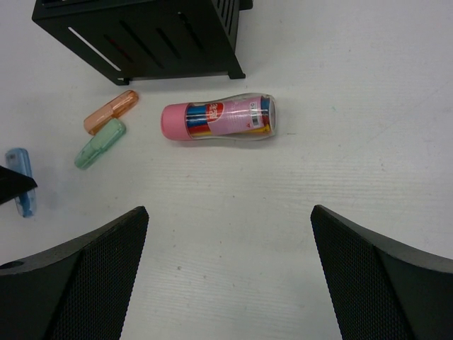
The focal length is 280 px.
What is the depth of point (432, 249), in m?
0.248
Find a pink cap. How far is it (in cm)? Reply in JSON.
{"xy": [173, 127], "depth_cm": 31.2}
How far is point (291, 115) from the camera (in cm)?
31.1
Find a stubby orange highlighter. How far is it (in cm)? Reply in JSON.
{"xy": [126, 100], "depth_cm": 36.8}
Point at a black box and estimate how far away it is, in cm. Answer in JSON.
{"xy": [131, 39], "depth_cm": 28.3}
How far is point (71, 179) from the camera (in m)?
0.380
